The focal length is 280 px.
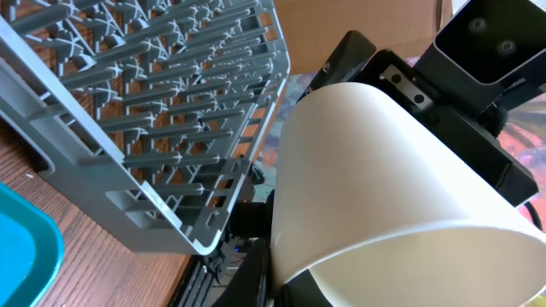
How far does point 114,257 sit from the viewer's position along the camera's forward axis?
32.0cm

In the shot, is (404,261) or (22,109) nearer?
(404,261)

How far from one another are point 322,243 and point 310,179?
0.02 meters

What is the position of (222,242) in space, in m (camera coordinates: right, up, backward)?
(-0.087, -0.148, -0.465)

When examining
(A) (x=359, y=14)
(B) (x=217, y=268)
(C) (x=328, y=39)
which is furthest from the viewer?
(C) (x=328, y=39)

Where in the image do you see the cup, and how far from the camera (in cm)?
(385, 188), 6.5 cm

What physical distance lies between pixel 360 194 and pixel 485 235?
0.05 m

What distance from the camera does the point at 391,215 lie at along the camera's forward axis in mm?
59

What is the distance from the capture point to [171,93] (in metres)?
0.30

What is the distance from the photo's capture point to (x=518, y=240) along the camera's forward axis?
0.07m

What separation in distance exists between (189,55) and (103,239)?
0.26m

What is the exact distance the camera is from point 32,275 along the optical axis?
24.1 centimetres

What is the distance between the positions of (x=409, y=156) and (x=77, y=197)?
0.31 meters

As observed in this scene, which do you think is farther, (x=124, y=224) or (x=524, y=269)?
(x=124, y=224)

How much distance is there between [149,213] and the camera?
0.949 feet

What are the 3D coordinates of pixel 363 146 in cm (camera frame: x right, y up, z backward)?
(2.5, 0.2, -7.9)

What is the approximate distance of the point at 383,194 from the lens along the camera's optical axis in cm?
6.4

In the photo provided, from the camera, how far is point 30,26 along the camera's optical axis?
220 mm
